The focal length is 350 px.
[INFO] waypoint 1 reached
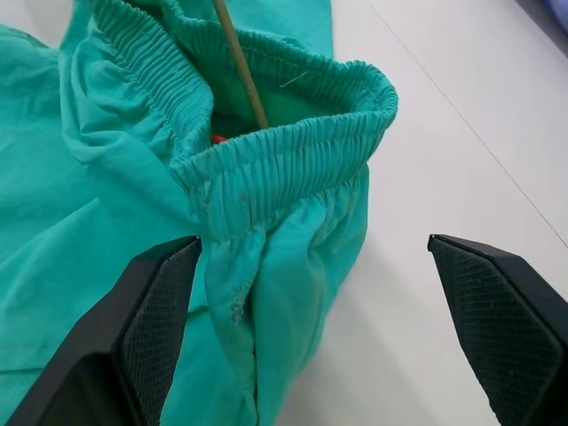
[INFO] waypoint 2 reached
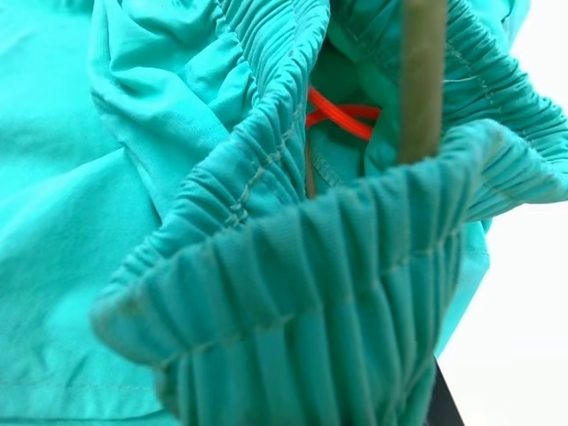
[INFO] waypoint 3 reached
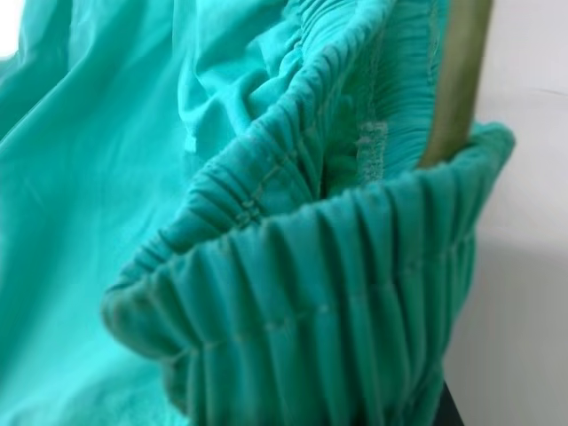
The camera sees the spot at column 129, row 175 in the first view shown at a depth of 13.8 cm.
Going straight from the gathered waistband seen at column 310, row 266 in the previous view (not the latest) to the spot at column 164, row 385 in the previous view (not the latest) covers 3.4 cm.
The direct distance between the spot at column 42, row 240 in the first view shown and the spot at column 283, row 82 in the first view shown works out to 13.4 cm.
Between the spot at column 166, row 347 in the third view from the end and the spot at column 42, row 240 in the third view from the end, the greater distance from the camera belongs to the spot at column 42, row 240 in the third view from the end.
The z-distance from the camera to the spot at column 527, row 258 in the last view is 13.7 cm.
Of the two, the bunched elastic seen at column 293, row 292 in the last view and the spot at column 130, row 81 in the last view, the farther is the spot at column 130, row 81 in the last view.
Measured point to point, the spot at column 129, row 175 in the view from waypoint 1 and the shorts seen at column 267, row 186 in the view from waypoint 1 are 7.2 cm apart.
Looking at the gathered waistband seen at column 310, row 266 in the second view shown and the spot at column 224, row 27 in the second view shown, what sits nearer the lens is the gathered waistband seen at column 310, row 266 in the second view shown.
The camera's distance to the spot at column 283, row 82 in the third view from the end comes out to 13.6 cm.
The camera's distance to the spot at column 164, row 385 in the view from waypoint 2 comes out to 6.2 cm.
